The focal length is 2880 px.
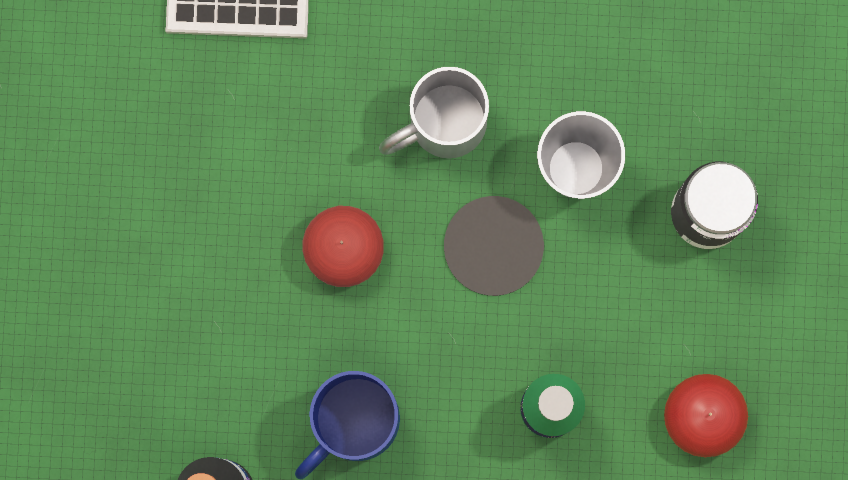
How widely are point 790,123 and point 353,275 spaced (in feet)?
1.41

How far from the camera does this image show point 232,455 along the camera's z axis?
2631 mm

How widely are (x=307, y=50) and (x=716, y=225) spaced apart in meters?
0.42

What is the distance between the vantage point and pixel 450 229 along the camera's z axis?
2.64 meters

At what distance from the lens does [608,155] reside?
2610 mm

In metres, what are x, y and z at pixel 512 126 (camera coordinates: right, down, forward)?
(0.082, -0.105, 2.657)

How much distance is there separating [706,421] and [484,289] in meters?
0.24

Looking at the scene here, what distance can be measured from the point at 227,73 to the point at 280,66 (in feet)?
0.16

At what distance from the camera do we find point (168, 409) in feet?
8.65

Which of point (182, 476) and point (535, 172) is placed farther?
point (535, 172)

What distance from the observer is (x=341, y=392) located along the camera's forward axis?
2.63 meters

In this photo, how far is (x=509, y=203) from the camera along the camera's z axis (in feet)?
8.68

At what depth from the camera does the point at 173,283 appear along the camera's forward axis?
264.6 centimetres

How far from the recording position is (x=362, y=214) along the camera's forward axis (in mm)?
2600

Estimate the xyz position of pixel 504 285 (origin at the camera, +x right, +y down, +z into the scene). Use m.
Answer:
(0.074, 0.042, 2.639)

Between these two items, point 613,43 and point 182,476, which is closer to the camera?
point 182,476

